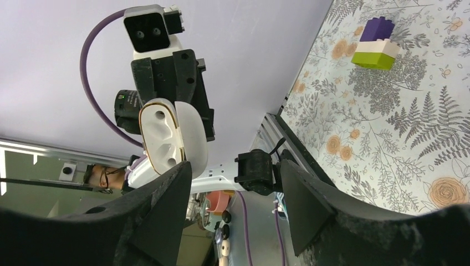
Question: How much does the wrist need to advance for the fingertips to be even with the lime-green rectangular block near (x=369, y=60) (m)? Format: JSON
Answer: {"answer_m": 0.276}

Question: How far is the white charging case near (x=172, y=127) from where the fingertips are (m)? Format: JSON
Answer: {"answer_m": 0.046}

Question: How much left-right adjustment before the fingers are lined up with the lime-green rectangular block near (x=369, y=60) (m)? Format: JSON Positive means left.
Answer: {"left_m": -0.225}

